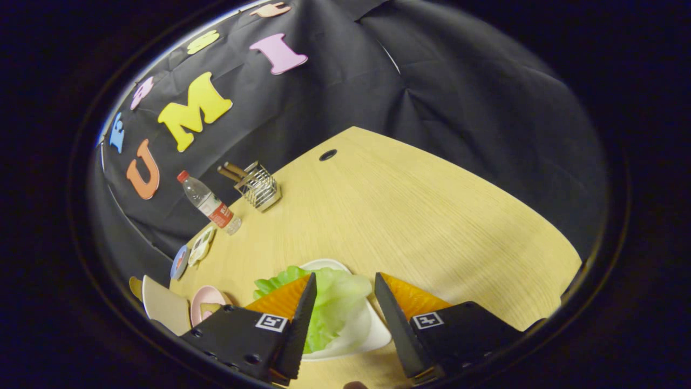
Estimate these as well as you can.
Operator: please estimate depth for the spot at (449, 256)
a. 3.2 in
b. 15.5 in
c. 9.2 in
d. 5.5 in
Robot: d
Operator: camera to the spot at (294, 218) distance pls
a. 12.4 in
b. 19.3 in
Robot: a
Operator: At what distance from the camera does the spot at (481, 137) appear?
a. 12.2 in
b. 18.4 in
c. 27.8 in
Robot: b
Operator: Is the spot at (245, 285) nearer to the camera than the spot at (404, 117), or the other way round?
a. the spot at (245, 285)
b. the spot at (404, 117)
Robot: a
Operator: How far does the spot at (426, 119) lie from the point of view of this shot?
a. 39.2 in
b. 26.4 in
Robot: b
